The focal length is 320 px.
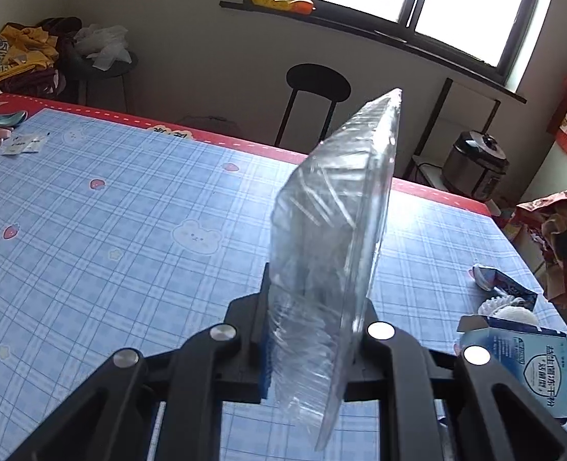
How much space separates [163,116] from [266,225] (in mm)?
1134

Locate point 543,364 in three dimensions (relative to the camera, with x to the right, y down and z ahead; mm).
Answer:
(295, 168, 246)

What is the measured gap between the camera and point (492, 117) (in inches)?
51.76

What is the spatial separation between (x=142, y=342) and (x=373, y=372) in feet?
0.912

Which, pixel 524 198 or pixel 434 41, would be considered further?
pixel 524 198

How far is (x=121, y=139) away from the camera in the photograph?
52.3cm

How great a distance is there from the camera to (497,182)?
113.3 centimetres

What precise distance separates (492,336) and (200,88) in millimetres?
1333

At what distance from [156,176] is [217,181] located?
10.1 cm

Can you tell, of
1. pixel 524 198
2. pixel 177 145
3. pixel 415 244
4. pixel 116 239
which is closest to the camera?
pixel 116 239

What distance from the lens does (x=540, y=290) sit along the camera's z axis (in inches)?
16.46

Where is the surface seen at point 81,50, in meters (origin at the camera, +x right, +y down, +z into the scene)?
(-0.746, -0.618, 0.824)

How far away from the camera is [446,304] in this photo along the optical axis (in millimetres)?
397

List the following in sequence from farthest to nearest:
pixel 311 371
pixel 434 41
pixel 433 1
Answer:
pixel 434 41, pixel 433 1, pixel 311 371

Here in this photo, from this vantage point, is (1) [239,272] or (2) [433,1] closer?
(1) [239,272]

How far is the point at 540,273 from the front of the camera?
4.285ft

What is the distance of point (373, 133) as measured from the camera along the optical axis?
7.9 cm

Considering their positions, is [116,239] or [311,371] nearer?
[311,371]

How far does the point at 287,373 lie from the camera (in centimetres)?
9.0

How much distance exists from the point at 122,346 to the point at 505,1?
1990mm

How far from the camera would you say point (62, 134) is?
492 mm

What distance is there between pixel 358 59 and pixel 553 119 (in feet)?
4.127

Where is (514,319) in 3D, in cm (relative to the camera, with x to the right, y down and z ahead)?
(28.7, 12.2, 30.8)
